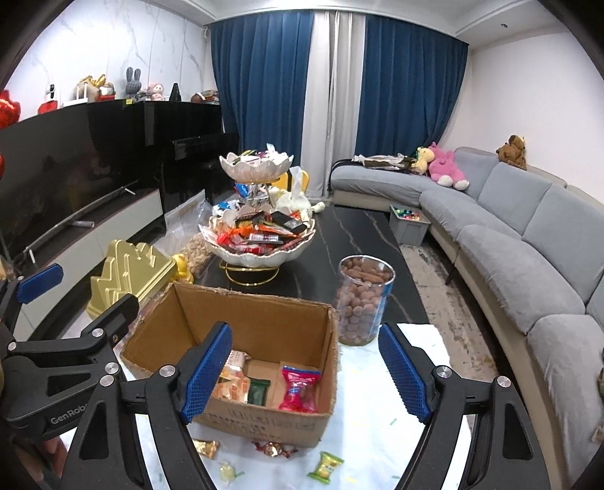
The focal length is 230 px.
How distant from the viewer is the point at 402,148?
2.276m

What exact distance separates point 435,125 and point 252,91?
2086 millimetres

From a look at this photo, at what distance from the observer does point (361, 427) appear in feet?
0.879

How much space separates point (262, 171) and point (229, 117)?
7.969 feet

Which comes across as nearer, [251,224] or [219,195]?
[251,224]

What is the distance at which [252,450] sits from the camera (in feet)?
0.758

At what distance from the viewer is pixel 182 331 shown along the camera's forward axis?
0.325 metres

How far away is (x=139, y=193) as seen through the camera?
134.3cm

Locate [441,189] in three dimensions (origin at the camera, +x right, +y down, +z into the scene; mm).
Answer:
(1156, -599, 1675)

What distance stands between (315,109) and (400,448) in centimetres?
262.5

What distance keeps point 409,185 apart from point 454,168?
67.6 cm

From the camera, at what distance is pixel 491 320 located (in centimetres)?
75.4

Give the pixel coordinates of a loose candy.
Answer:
[326,466]

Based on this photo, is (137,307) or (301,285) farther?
(301,285)

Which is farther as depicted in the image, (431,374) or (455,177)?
(455,177)

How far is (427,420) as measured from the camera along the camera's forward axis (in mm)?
58

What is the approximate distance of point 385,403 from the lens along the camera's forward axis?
0.987 feet

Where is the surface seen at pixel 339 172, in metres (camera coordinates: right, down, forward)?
(0.287, -0.732, 1.842)

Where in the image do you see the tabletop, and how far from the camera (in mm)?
(377, 445), 240 mm
